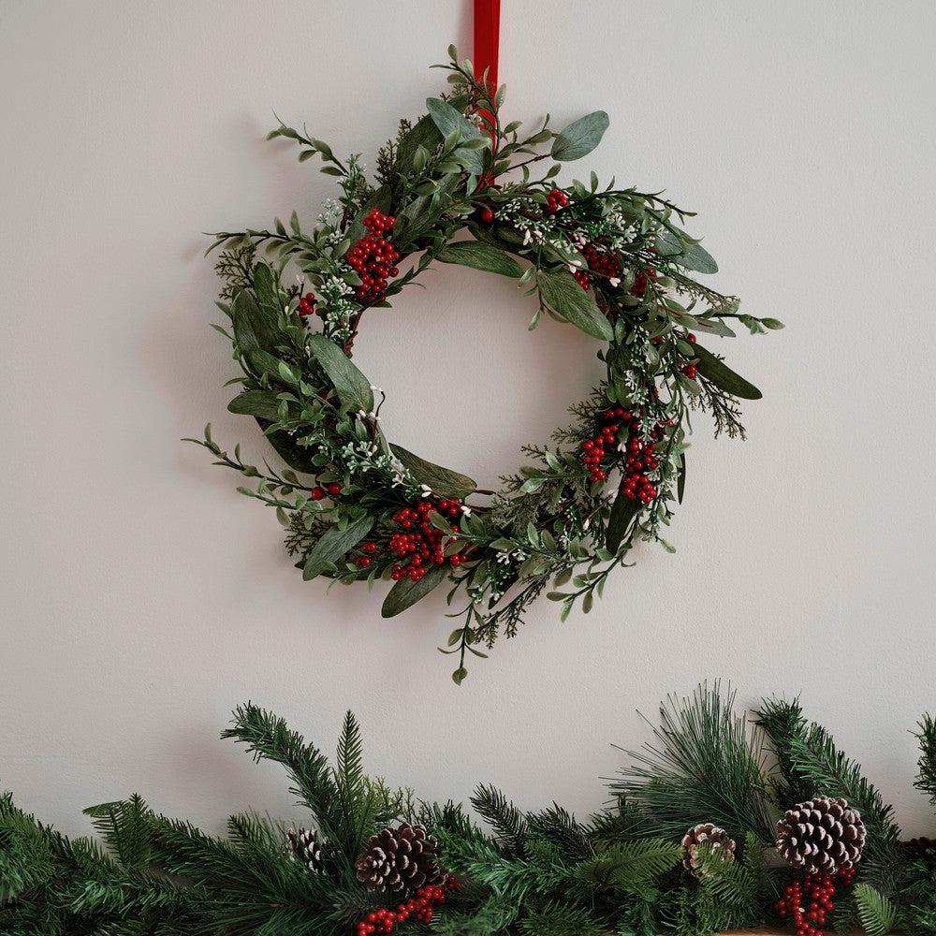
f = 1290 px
[request] How wide is the red berry cluster at (x=373, y=257) where the fingers would close on it?
a) 3.7 centimeters
b) 6.9 centimeters
[reply] a) 3.7 centimeters
[request] How much length does the red berry cluster at (x=373, y=257) have?
a) 1.9 centimeters
b) 13.2 centimeters
c) 3.6 centimeters
d) 6.9 centimeters
[reply] d) 6.9 centimeters
[request] Teleop here, how wide is the pine branch at (x=699, y=770) so I can set the jaws?
a) 3.4 centimeters
b) 11.7 centimeters
c) 6.3 centimeters
[reply] b) 11.7 centimeters
[request] Say how far the pine cone at (x=821, y=835) is from the snow-dusted pine cone at (x=400, y=860).
a) 9.4 centimeters
b) 16.9 centimeters
c) 30.6 centimeters
d) 55.2 centimeters
[reply] c) 30.6 centimeters
